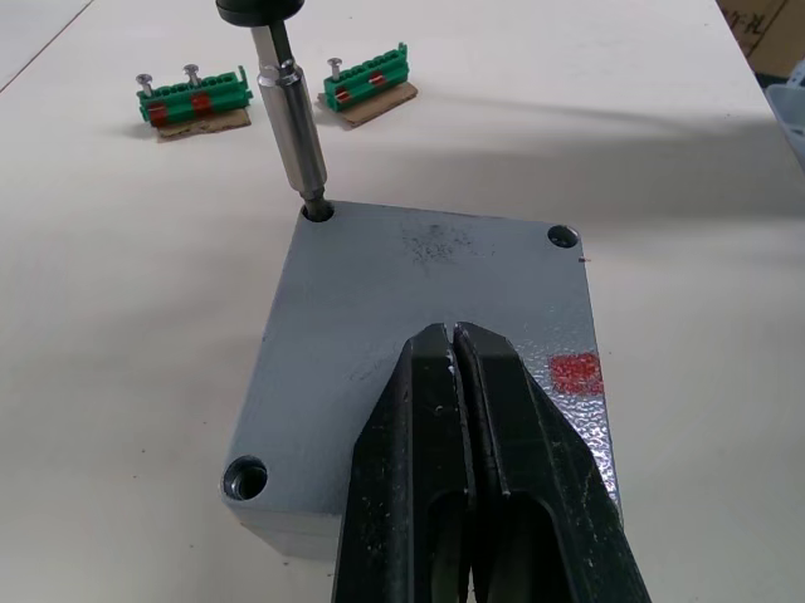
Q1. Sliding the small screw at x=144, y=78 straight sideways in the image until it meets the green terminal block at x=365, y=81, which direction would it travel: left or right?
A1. right

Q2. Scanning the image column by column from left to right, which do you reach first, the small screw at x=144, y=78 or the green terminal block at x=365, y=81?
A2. the small screw

